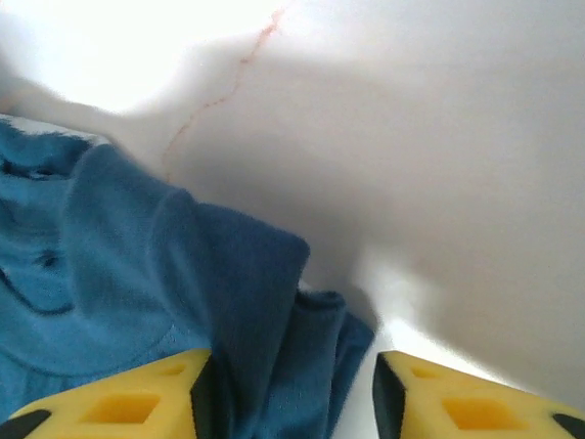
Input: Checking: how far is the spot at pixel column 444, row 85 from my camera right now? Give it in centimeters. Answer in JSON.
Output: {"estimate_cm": 8.4}
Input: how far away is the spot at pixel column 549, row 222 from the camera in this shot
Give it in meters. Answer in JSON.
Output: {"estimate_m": 0.079}
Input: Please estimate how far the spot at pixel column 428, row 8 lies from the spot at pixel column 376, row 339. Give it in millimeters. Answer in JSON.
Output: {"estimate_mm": 79}
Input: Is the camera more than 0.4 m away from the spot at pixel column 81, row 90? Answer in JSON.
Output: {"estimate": false}
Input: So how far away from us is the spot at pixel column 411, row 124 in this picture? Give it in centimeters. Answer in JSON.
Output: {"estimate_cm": 9.0}
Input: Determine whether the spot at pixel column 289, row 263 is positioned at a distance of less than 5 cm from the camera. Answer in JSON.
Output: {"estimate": false}
